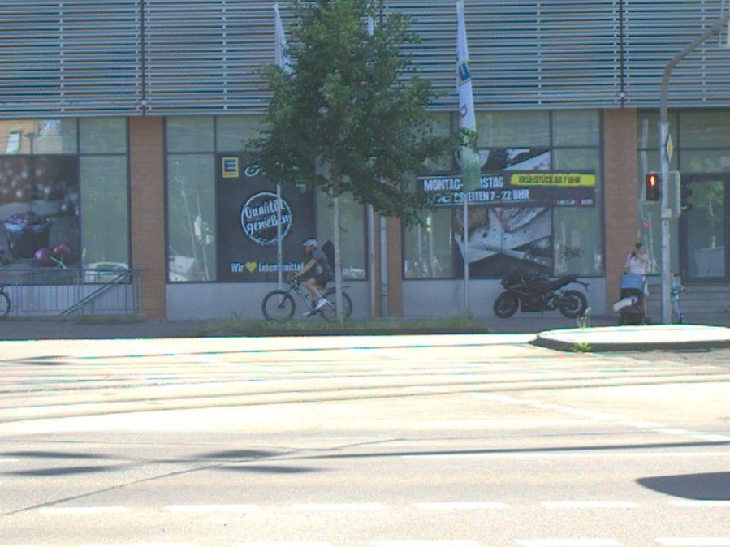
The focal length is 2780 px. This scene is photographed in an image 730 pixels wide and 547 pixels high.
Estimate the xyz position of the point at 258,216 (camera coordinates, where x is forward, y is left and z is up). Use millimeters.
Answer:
(63143, 2409, 1294)

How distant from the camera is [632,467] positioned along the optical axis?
17.7m

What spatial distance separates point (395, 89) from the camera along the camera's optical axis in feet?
179

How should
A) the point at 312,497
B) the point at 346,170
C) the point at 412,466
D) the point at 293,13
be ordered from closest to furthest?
the point at 312,497 < the point at 412,466 < the point at 346,170 < the point at 293,13

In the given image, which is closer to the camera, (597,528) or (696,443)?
(597,528)

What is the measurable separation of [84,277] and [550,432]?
4319 cm

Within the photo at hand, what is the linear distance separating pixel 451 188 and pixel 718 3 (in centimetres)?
1030

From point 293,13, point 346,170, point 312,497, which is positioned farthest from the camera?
point 293,13

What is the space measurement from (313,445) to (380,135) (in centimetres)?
3583

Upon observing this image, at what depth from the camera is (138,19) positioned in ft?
205

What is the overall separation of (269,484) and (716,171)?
4964 cm

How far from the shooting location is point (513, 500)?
620 inches

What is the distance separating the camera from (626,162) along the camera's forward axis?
6307cm

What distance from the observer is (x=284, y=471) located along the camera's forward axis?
17267mm

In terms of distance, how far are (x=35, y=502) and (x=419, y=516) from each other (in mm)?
2191

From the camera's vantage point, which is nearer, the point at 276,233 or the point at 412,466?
the point at 412,466

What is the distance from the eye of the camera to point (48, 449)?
61.9 ft

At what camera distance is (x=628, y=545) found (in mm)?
13500

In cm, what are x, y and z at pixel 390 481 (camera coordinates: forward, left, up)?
(1650, -16, -122)

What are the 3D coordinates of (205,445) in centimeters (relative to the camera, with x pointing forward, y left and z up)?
(1942, 111, -119)

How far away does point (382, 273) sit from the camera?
2486 inches

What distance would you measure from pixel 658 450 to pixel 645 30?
145 ft

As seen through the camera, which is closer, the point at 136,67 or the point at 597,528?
the point at 597,528
